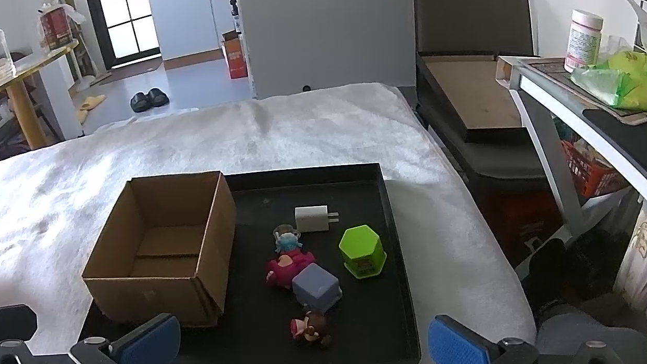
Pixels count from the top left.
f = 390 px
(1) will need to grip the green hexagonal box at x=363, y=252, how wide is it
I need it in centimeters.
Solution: 5.0 centimetres
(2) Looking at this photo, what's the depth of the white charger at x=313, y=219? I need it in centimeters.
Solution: 53.0 centimetres
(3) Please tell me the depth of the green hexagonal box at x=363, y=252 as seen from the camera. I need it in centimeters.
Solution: 44.7 centimetres
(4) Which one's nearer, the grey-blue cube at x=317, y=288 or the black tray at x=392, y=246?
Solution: the grey-blue cube
